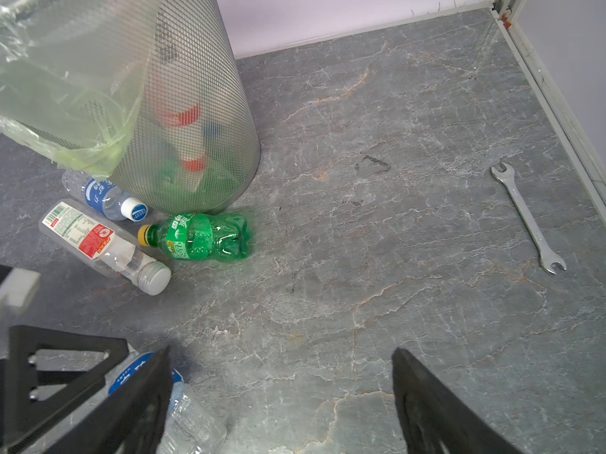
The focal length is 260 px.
How far away along the pointing direction is the wrench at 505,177 from the gripper fingertips in cm? Answer in a sentence.
=> Depth-wise, along the approach, the wrench lies in front of the fingers by 25.5 centimeters.
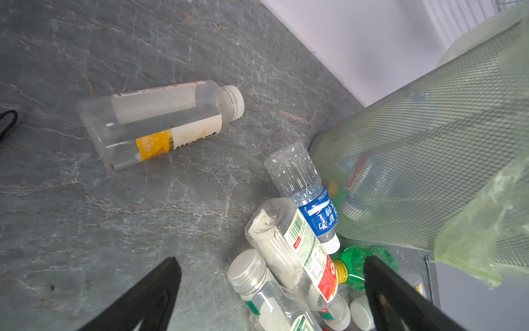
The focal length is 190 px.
How far away along the pointing direction is the bottle at 138,124 from the gripper fingertips in cm? Answer in a sentence.
=> Depth-wise, along the approach, the bottle at 138,124 lies in front of the fingers by 9.0 centimeters.
